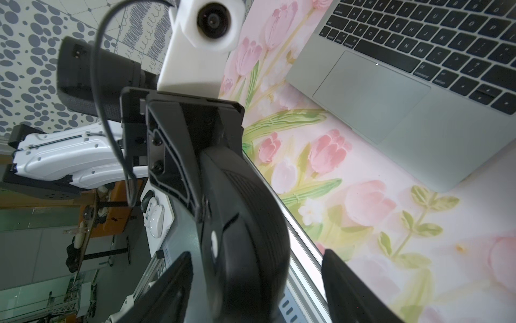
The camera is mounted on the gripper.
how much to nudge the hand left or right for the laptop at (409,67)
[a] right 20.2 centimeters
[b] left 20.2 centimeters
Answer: a
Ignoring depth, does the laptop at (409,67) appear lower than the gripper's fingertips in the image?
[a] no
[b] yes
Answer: a
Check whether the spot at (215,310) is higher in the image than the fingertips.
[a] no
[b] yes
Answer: a
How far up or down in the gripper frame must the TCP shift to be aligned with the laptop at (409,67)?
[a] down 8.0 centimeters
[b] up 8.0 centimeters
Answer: b
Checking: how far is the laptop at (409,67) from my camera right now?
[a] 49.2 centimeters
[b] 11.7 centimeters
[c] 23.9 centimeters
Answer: c
